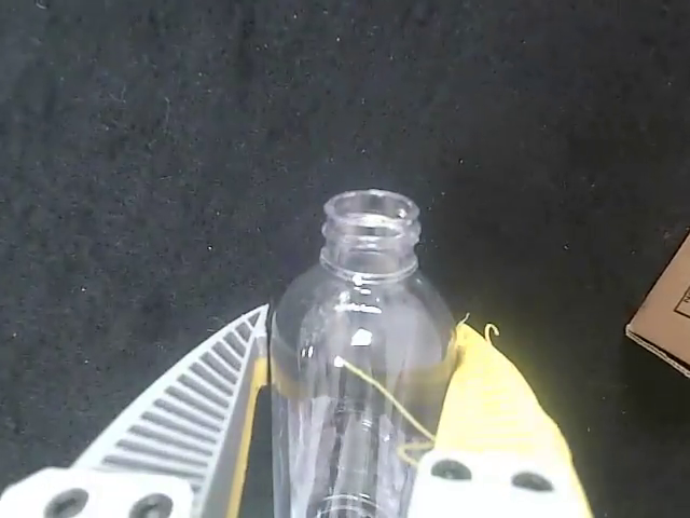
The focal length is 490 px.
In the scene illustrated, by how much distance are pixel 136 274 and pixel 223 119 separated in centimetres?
6.3

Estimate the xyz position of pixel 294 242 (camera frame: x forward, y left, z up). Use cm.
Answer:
(17.3, 1.3, 0.4)

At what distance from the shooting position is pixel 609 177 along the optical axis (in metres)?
0.172

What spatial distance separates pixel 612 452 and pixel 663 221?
9.3cm

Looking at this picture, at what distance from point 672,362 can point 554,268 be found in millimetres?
46

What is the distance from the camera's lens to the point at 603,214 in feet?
0.572

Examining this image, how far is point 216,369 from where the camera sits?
0.344ft

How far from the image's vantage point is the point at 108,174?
16.6 cm

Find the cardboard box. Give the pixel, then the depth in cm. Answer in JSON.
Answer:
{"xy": [663, 317], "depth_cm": 17.0}

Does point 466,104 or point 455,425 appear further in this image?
point 466,104

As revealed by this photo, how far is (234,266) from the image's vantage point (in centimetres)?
17.4

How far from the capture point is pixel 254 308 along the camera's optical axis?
178mm

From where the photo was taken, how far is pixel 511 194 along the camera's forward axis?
0.564 feet

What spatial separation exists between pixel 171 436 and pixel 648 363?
0.180 meters

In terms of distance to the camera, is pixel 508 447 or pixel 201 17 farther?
pixel 201 17

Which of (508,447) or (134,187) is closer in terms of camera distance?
(508,447)

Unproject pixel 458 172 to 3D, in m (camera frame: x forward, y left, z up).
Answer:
(0.170, -0.044, 0.028)

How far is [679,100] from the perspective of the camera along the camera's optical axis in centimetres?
16.7
